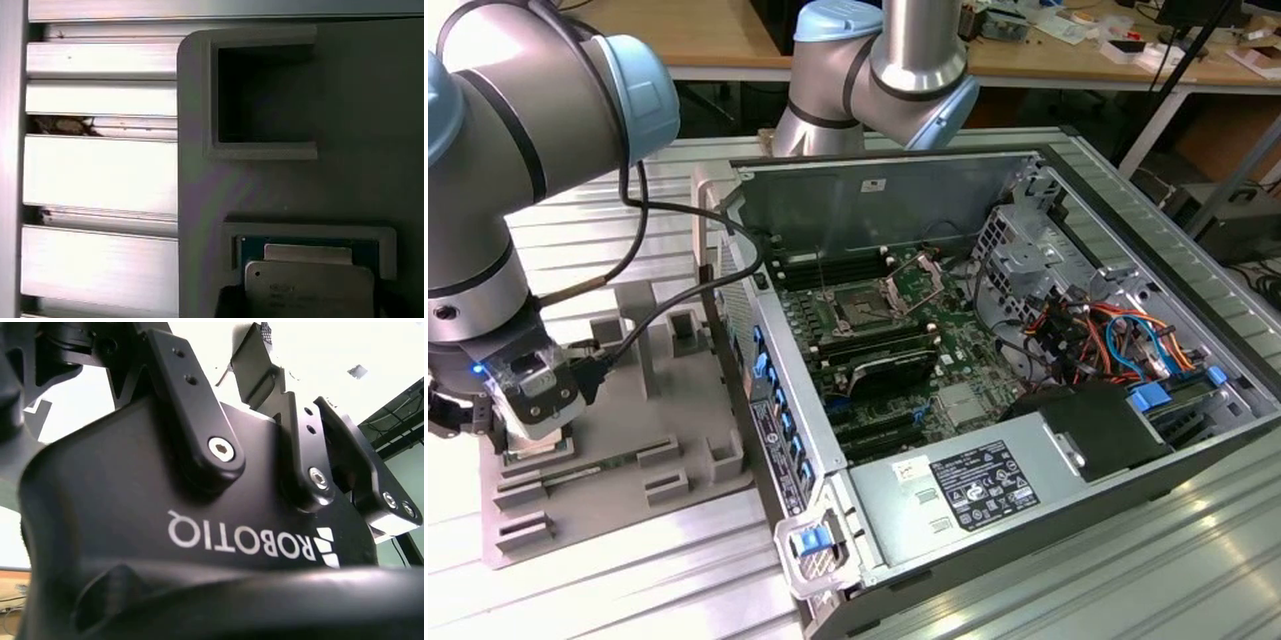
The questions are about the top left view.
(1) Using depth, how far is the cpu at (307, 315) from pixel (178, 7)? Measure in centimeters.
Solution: Best guess: 12.4 cm.
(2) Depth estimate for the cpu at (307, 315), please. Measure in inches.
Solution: It's roughly 6.4 in from the lens.
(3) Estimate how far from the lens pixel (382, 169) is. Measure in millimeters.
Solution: About 159 mm from the camera.
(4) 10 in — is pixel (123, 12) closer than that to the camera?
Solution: Yes
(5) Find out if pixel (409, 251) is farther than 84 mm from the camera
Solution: Yes
